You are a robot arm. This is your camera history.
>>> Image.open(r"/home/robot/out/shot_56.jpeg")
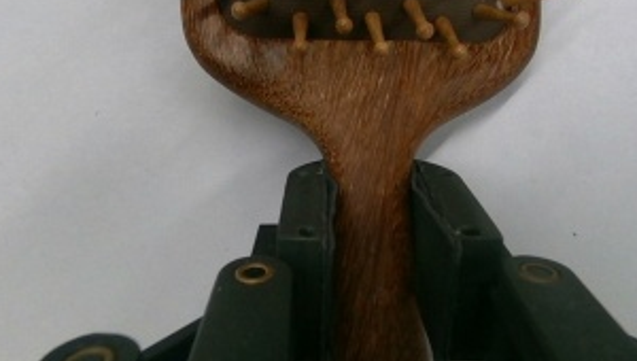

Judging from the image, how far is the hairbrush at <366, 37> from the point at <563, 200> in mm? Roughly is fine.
62 millimeters
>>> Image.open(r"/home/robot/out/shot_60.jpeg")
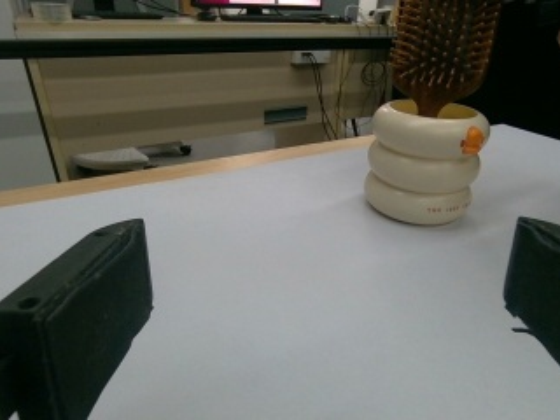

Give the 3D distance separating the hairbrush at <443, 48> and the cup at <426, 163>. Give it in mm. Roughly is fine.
98 millimeters
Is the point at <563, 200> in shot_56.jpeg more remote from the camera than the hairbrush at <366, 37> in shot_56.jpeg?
yes
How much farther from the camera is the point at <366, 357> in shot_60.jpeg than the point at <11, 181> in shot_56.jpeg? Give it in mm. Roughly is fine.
92 millimeters
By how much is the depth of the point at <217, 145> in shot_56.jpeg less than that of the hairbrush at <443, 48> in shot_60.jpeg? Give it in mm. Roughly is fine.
198 millimeters
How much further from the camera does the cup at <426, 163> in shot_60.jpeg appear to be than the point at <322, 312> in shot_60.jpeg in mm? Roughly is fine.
73 millimeters
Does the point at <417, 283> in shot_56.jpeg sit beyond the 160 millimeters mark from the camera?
no
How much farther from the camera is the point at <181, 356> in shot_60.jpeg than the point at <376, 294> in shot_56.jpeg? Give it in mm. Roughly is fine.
131 millimeters
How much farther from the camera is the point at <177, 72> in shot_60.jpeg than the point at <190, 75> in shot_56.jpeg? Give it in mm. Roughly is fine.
1255 millimeters
